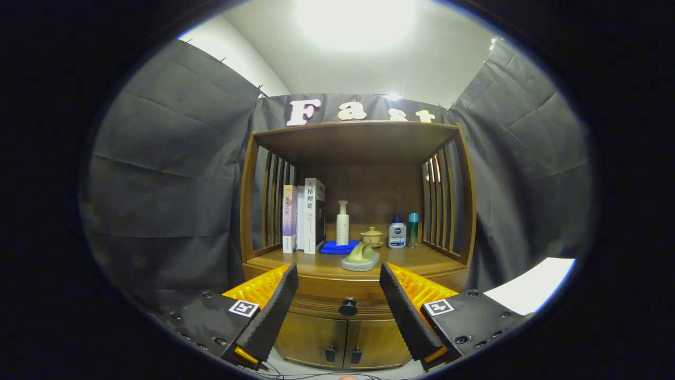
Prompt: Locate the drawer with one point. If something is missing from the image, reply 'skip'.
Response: 343,309

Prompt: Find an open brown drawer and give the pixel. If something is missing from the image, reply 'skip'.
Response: skip

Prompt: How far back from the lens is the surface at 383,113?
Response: approx. 141.2 centimeters

